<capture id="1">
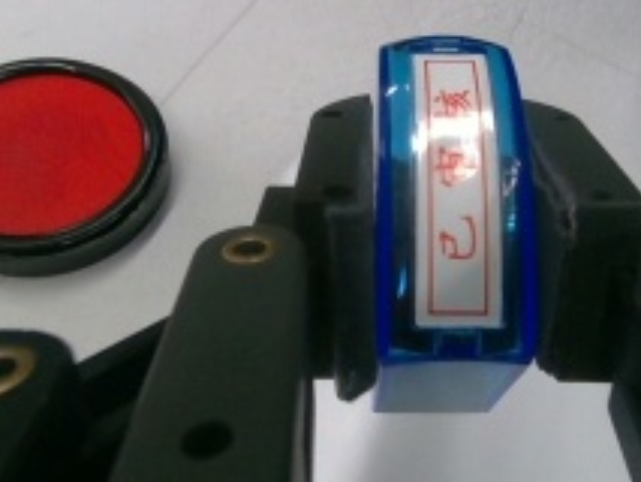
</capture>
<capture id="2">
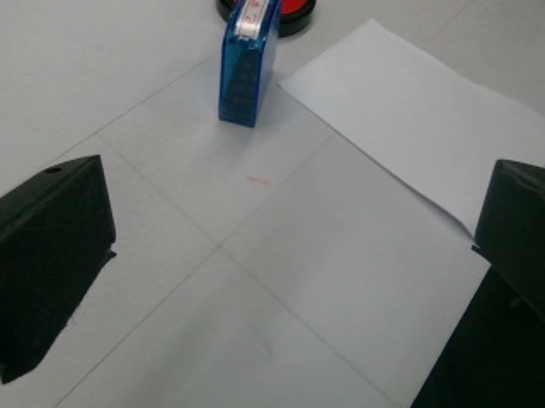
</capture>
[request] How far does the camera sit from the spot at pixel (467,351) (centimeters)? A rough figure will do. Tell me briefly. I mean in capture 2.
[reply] It's about 20cm away.
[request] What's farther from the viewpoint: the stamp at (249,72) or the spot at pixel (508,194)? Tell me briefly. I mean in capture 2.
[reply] The stamp at (249,72) is the more distant one.
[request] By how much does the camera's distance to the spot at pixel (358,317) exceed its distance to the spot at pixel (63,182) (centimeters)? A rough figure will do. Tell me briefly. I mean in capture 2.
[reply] My estimate is 9cm.
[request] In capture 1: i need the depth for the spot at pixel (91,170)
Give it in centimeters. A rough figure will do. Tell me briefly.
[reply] It's 19cm away.
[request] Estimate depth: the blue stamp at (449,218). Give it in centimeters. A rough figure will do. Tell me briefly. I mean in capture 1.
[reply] Looks like 9cm.
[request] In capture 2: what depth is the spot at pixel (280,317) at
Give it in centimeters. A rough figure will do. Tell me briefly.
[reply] Close to 16cm.
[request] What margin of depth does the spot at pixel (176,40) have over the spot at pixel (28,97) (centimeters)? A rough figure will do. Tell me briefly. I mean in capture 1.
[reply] Something like 3cm.
